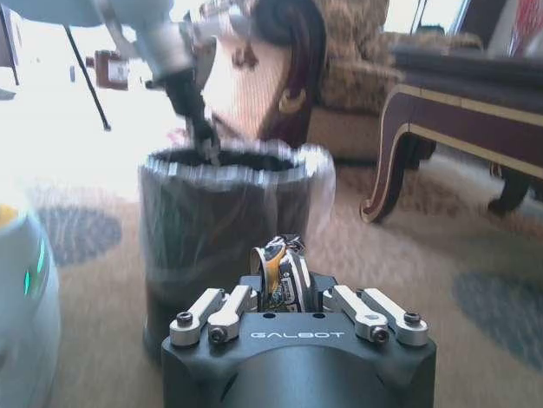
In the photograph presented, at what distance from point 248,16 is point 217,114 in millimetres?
722

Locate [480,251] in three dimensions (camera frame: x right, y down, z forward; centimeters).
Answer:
(63.9, 14.4, 103.2)

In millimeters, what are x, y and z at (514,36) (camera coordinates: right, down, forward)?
(1737, -1194, 2421)

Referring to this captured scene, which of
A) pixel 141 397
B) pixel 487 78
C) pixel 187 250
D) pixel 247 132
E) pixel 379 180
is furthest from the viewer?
pixel 247 132

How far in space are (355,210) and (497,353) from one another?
594mm

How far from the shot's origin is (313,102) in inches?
53.44

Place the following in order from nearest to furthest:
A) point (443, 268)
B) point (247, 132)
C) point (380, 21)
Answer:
1. point (443, 268)
2. point (247, 132)
3. point (380, 21)

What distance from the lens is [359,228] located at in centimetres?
101.8

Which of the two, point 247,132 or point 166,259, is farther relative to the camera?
point 247,132

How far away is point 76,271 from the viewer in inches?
24.50

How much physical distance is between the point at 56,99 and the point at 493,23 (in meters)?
3.169

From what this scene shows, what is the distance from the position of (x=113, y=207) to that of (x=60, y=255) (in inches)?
8.79

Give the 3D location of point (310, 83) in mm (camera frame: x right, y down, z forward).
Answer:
(148, -460, 1300)

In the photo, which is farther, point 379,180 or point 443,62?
point 379,180

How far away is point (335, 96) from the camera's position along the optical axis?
4.406 ft

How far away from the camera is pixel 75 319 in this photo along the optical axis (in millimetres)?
522

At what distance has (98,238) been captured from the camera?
0.730 meters

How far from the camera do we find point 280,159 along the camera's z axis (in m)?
0.505

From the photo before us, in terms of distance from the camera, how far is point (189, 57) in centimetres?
46.6

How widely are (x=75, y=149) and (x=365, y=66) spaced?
1.153m

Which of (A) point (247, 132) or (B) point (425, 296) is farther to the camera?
(A) point (247, 132)

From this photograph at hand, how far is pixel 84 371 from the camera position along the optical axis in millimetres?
449

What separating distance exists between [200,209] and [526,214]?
1.602 m
